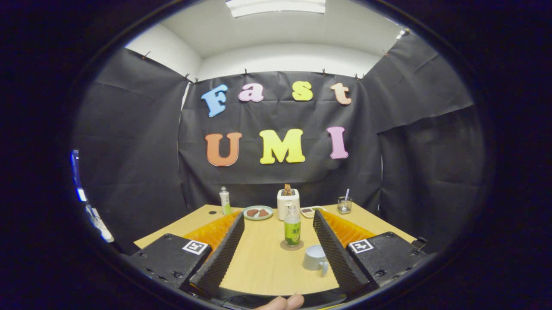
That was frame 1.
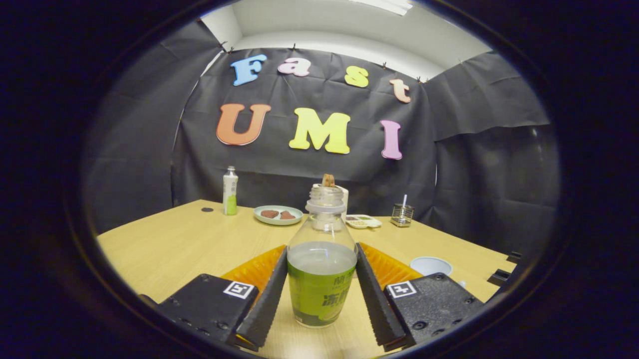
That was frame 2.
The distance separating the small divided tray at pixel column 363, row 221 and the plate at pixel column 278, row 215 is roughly 358 mm.
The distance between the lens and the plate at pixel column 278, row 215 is 629 mm.
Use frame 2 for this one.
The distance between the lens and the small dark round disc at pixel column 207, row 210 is 529 mm.
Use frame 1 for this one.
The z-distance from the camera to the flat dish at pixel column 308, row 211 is 809 mm.
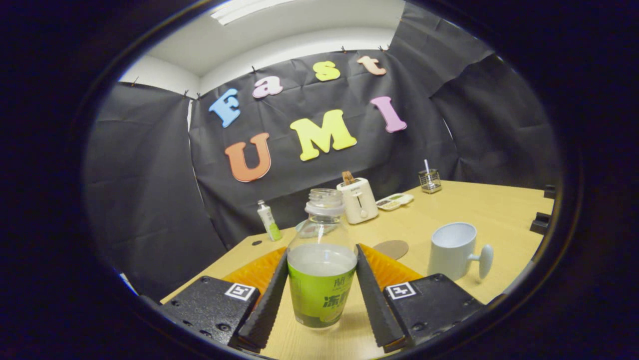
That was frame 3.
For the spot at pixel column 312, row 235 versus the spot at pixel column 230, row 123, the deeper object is the spot at pixel column 230, row 123.
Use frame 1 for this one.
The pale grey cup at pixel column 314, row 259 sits 264 mm from the camera.
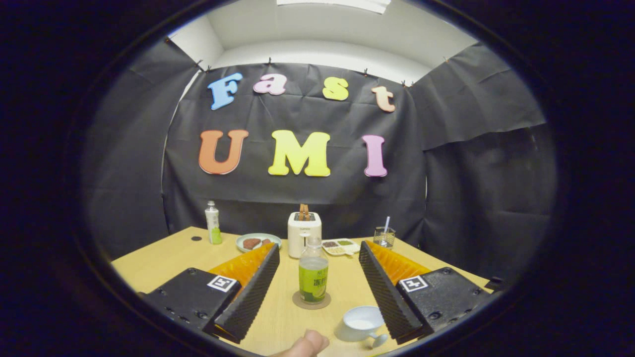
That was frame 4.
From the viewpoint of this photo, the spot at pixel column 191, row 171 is 684 mm away.
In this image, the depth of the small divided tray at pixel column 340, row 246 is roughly 641 mm.
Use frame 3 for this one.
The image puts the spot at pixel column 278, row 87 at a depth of 896 mm.
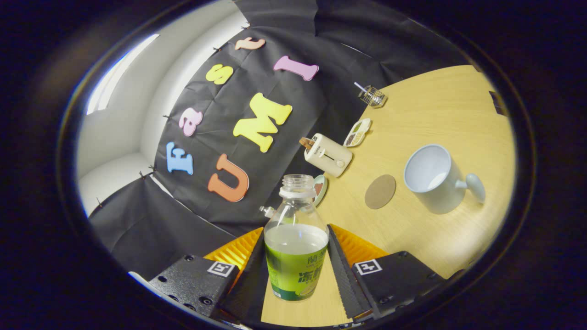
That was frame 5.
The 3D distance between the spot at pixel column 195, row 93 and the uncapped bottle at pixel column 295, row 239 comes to 1284 mm.
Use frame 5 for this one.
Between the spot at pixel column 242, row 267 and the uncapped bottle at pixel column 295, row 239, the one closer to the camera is the spot at pixel column 242, row 267.
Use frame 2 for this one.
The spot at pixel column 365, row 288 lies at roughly 89 mm from the camera.
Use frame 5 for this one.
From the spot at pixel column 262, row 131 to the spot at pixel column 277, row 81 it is 388 mm.
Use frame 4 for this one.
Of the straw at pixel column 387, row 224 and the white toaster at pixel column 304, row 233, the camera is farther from the straw.
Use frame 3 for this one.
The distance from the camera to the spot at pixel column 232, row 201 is 838 mm.
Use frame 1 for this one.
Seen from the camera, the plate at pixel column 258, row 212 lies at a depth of 798 mm.
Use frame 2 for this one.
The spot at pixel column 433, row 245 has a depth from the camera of 387 mm.
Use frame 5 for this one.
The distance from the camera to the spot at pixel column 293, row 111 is 812 mm.
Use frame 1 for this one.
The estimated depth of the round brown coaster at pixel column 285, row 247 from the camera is 423 mm.
